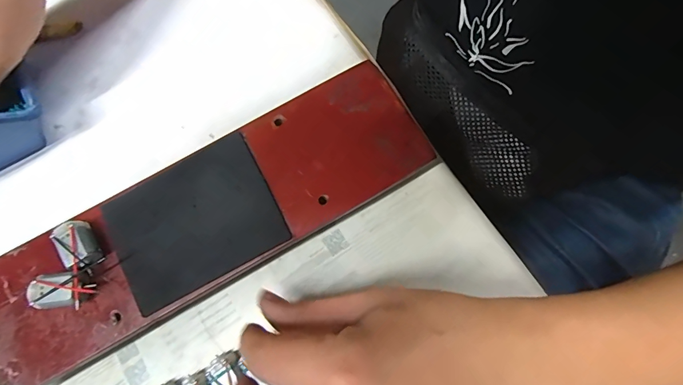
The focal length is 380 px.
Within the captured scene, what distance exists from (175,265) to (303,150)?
106 millimetres

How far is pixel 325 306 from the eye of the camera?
195 mm

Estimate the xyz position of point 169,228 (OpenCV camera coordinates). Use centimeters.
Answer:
(-10.7, 2.2, 23.4)

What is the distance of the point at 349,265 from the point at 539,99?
25.8 cm

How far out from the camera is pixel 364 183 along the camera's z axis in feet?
0.772

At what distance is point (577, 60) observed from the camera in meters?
0.348

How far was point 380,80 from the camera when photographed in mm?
250

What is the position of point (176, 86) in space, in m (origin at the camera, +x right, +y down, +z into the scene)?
(-0.142, -0.091, 0.325)

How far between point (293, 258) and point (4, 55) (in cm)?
20.3

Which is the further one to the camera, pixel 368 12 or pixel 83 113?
pixel 368 12

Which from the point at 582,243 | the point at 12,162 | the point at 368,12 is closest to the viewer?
the point at 12,162

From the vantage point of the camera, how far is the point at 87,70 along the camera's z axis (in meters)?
0.293

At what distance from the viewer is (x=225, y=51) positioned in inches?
13.42

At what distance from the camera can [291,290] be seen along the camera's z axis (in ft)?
0.807

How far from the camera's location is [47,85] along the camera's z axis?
0.286 m

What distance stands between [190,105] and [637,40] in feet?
1.275

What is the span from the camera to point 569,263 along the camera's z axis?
32.2cm

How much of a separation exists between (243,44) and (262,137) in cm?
14.8

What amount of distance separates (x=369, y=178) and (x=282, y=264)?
82 millimetres

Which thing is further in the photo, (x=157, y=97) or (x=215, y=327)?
(x=157, y=97)

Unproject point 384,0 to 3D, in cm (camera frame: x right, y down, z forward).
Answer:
(14.7, -66.3, 130.3)

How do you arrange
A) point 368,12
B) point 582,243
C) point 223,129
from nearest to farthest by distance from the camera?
1. point 582,243
2. point 223,129
3. point 368,12

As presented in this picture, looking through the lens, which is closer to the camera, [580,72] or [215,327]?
[215,327]
